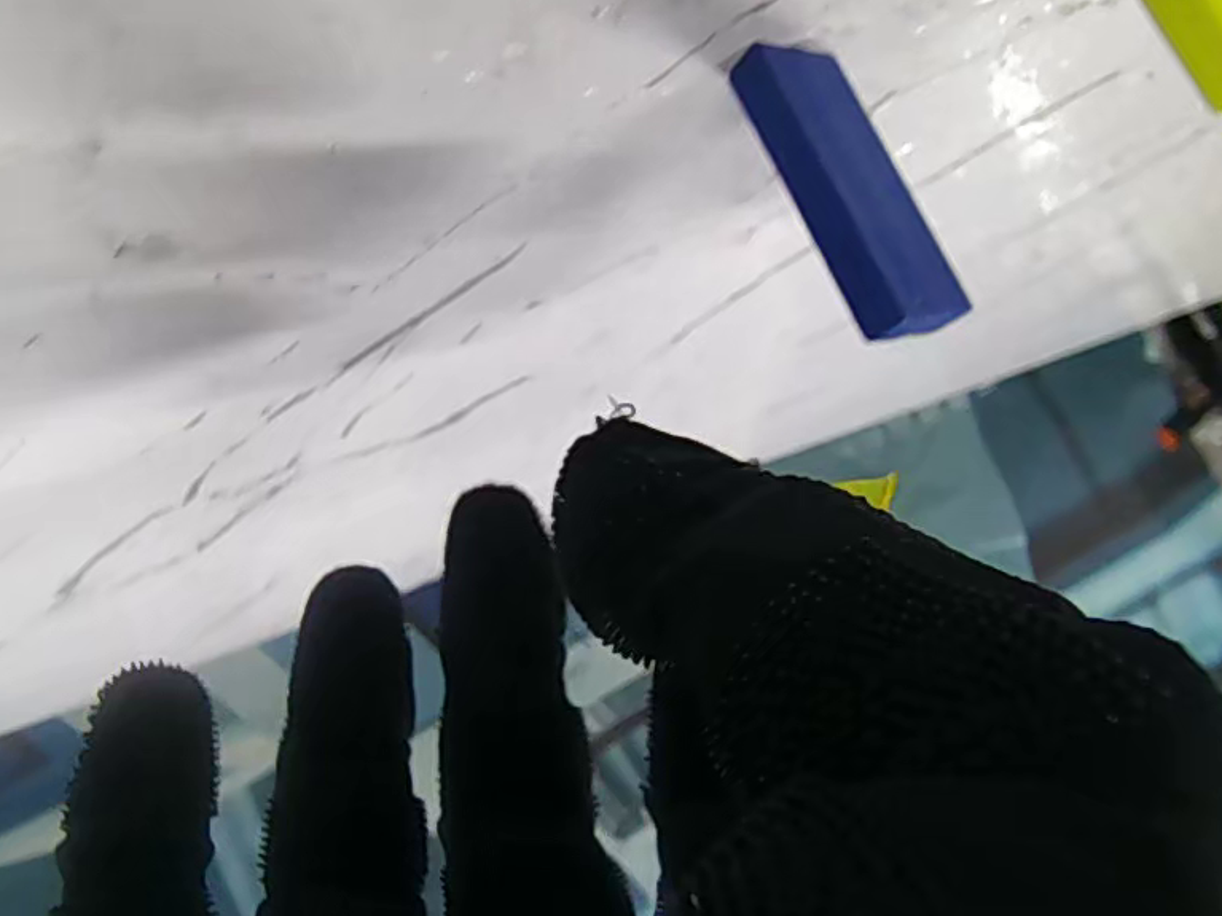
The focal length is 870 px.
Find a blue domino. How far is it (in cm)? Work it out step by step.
Pixel: (849, 191)
Edge pixels: (768, 43), (924, 333)
Size in the image = sqrt((924 - 768)**2 + (333 - 43)**2) = 329 px
Real size ~ 4.4 cm
Depth = focal length * real size / size in the image = 870 * 4.4 / 329 = 11.6 cm
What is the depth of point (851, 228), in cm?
11.2
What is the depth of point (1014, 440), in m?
0.815
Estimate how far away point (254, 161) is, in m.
0.096
